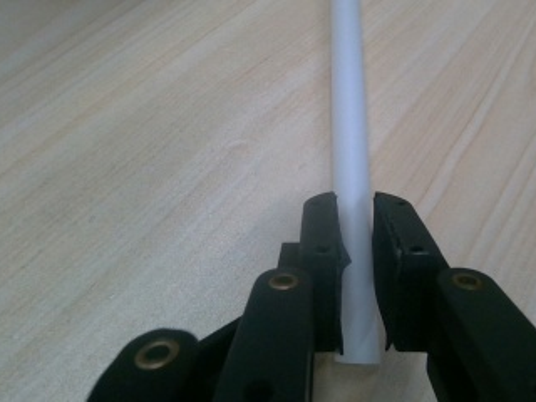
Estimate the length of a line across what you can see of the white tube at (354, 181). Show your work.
Actual size ~ 1.0 cm
Edges: (333, 182), (368, 181)
Size in the image = sqrt((368 - 333)**2 + (182 - 181)**2) = 35 px
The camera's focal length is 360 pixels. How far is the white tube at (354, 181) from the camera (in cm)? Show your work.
Depth = focal length * actual size / size in the image = 360 * 1.0 / 35 = 10.3 cm
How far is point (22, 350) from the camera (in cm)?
9.3
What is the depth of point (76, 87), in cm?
12.7
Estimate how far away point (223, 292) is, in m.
0.106
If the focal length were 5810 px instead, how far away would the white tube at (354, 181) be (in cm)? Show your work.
Depth = focal length * actual size / size in the image = 5810 * 1.0 / 35 = 166.0 cm
